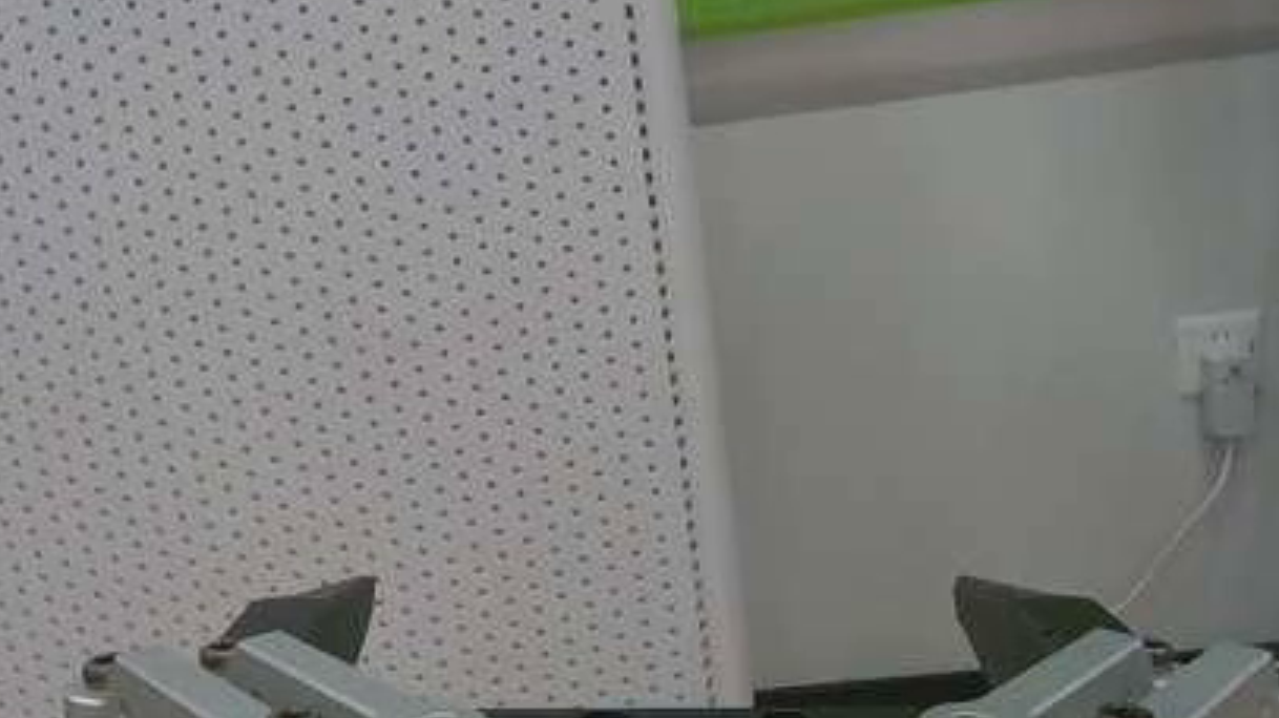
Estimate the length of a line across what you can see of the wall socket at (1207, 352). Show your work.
True span ≈ 8.0 cm
Edges: (1176, 352), (1258, 352)
Apparent span = 1258 − 1176 = 82 px
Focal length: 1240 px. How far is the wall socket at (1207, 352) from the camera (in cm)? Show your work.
Distance = focal length × true span / apparent span = 1240 × 8.0 / 82 = 121.0 cm
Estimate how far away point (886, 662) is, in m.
1.36
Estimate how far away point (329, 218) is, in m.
0.75
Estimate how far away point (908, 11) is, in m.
1.21
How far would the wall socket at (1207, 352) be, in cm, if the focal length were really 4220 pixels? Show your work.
Distance = focal length × true span / apparent span = 4220 × 8.0 / 82 = 411.7 cm
